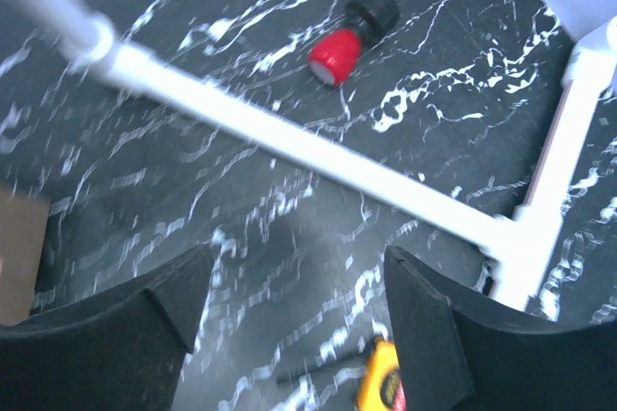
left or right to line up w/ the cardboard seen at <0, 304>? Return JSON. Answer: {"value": "left"}
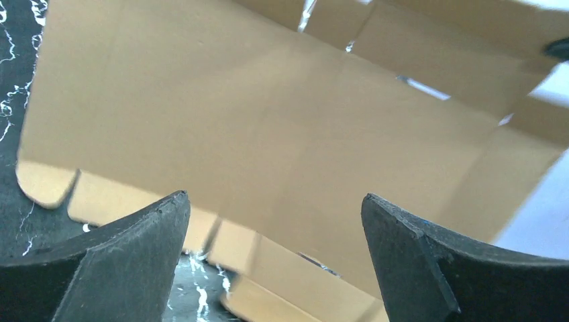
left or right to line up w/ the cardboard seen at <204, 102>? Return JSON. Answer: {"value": "left"}
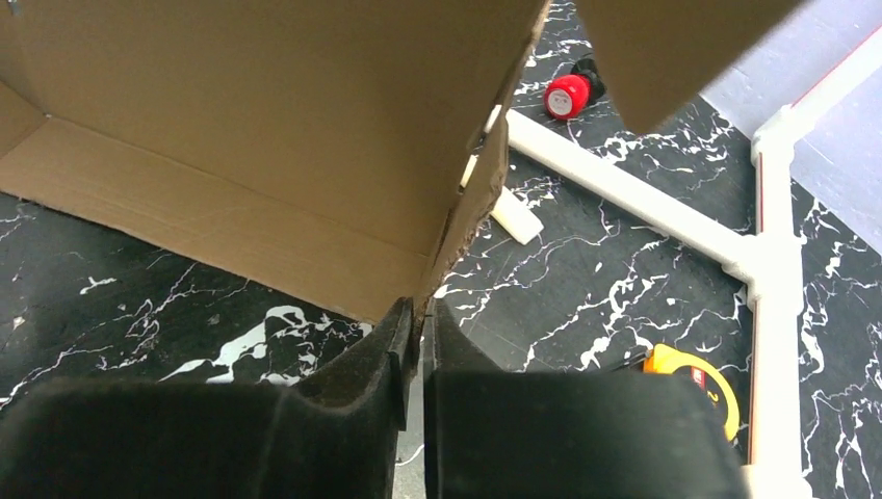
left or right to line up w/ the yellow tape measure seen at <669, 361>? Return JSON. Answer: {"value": "right"}
